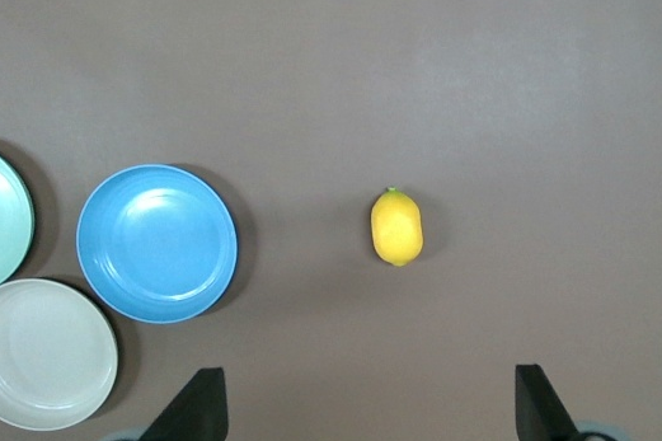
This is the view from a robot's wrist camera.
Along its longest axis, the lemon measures 4 inches.
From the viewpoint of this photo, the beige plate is 25 inches away.
